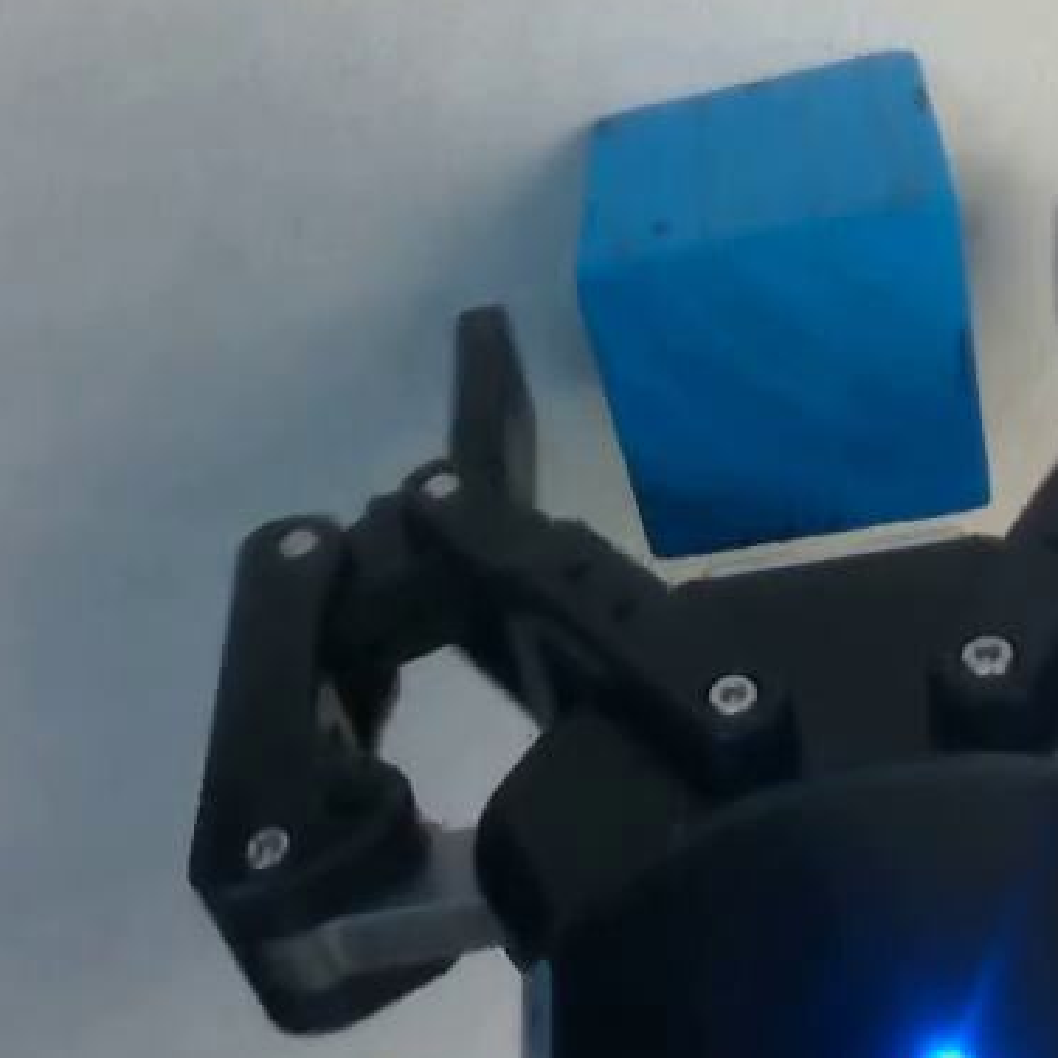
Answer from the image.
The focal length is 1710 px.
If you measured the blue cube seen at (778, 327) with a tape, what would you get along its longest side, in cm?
6.8 cm
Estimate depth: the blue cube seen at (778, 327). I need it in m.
0.221 m
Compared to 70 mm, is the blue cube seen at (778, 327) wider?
no
